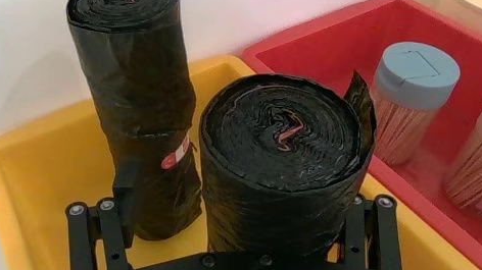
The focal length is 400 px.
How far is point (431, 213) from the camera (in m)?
0.187
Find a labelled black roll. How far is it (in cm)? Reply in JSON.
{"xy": [123, 12], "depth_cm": 14.9}
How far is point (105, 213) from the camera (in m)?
0.151
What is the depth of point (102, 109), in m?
0.173
